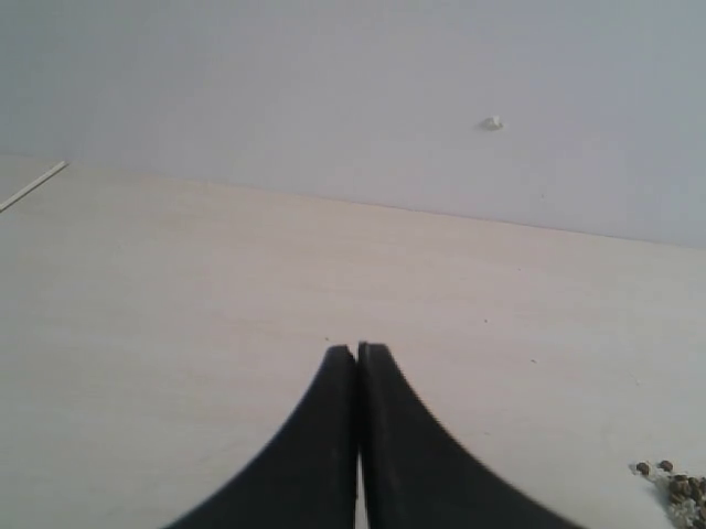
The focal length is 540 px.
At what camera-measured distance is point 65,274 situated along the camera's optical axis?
48.5cm

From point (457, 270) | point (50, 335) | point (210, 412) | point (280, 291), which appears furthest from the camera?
point (457, 270)

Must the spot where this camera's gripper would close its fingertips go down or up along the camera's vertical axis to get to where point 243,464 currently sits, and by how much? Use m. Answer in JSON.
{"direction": "down", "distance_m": 0.107}

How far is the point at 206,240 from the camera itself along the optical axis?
57.0cm

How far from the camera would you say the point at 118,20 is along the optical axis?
0.59 m

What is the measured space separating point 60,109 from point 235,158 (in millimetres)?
208

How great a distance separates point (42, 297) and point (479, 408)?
0.36 metres

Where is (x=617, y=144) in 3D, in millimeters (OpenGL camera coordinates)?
(322, 115, -662)

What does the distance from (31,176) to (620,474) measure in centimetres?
66.4

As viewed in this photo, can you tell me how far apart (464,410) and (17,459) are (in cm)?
29.1

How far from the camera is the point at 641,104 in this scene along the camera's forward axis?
2.084 ft

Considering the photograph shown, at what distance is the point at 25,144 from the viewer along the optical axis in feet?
2.21

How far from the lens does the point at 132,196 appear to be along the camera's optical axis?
636mm

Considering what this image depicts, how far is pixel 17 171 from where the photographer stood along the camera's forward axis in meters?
0.65

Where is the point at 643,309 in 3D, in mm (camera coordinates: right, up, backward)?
(304, -72, -571)

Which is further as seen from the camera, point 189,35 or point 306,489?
point 189,35

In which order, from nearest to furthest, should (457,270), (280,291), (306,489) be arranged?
(306,489) → (280,291) → (457,270)

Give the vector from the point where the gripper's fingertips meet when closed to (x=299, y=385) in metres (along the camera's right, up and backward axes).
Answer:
(-0.040, -0.076, -0.283)

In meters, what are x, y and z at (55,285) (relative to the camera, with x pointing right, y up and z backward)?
(-0.252, -0.039, -0.468)

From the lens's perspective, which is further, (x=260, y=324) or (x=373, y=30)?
(x=373, y=30)

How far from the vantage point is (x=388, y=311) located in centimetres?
50.1

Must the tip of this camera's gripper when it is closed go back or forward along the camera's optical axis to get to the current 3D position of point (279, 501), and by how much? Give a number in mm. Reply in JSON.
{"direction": "back", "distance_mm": 56}

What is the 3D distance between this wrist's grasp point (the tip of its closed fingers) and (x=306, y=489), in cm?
5.4

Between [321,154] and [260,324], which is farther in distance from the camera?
[321,154]

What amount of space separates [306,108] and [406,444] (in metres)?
0.60

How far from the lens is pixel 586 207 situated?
0.71 metres

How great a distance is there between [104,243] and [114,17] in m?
0.25
